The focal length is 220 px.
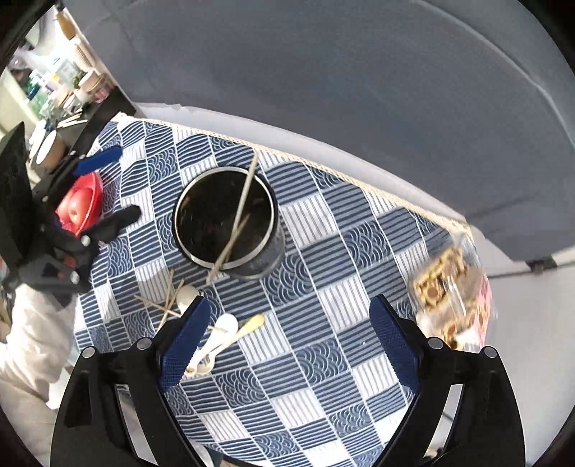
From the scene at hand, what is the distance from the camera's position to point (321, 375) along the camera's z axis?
0.313 meters

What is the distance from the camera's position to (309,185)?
374 mm

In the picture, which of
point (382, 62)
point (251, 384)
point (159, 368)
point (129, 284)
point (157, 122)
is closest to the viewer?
point (159, 368)

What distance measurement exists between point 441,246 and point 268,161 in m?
0.365

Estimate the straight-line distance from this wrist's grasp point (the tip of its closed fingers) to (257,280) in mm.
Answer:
222

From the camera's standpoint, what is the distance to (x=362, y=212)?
0.365 metres

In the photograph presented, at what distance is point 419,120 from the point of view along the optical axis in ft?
0.729

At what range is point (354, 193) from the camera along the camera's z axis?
0.371 meters

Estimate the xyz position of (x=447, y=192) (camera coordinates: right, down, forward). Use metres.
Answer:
(0.295, -0.085, 0.320)

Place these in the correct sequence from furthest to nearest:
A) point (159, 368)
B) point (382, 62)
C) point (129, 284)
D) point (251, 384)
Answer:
1. point (129, 284)
2. point (251, 384)
3. point (382, 62)
4. point (159, 368)

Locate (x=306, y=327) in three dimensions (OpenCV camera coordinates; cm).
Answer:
(3.1, 14.1, 33.0)

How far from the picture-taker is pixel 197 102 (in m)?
0.391

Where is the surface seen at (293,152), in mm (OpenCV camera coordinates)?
(14, -160, 392)

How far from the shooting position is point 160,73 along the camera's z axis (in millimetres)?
309

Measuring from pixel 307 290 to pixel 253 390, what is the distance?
200 millimetres

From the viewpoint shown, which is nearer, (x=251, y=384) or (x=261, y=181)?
(x=261, y=181)

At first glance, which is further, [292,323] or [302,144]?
[302,144]

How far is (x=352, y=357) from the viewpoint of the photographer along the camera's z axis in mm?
319

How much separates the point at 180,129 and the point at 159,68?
15.8 centimetres

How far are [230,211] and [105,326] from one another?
0.395m

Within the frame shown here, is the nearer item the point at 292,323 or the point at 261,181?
the point at 261,181

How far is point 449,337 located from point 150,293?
0.551 metres

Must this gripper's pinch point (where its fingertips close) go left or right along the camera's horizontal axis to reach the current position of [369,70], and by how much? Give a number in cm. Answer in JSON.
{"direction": "right", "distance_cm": 9.6}

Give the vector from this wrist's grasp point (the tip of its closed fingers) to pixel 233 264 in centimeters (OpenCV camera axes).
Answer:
(-4.8, -1.4, 6.2)

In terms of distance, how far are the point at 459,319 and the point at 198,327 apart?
42.8 cm

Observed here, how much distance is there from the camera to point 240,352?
1.058ft

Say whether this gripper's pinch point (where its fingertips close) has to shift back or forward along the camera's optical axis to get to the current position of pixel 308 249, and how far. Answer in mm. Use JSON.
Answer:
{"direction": "forward", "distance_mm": 224}
